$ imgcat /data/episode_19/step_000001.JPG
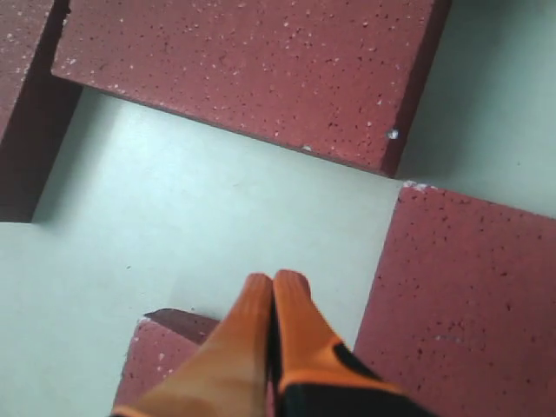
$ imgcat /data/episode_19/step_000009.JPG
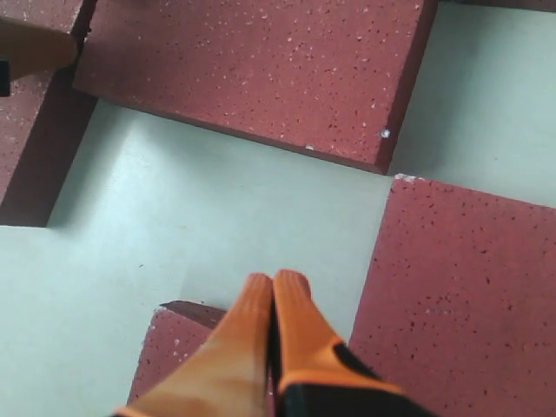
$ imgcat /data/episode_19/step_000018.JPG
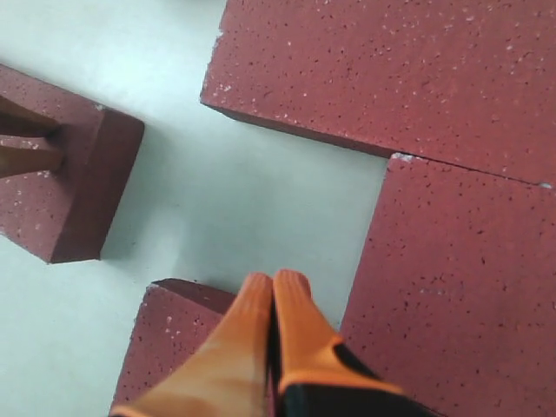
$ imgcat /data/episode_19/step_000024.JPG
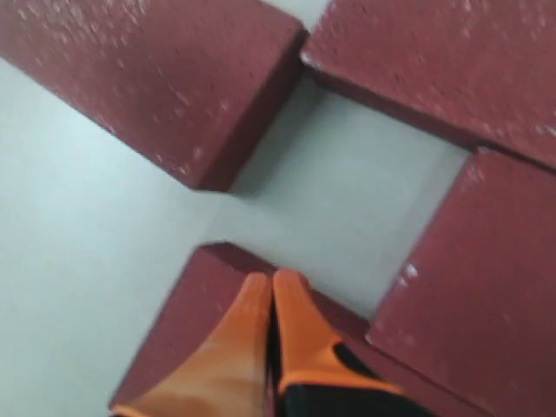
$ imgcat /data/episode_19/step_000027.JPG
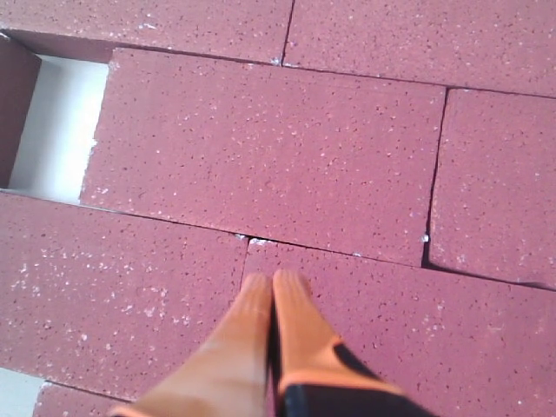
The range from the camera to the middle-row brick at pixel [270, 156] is 291 millimeters.
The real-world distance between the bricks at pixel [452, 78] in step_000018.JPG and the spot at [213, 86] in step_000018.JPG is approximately 140 millimeters.
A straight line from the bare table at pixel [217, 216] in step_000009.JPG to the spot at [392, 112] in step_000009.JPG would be 150 millimeters long.
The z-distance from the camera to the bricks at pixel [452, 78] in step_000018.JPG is 220 millimeters.
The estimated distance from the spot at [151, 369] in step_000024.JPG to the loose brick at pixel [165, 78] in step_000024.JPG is 171 millimeters.
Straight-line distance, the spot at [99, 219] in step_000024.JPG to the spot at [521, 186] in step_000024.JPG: 281 millimeters.
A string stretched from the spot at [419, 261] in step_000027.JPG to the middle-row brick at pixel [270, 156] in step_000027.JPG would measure 117 millimeters.
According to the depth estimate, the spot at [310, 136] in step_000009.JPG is 253 millimeters from the camera.
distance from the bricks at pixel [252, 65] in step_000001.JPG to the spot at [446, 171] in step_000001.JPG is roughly 123 millimeters
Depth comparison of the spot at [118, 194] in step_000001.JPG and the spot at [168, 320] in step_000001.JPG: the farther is the spot at [118, 194] in step_000001.JPG.
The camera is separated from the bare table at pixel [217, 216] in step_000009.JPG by 322 millimeters.
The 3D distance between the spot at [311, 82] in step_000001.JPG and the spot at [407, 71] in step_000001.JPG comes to 49 millimeters.
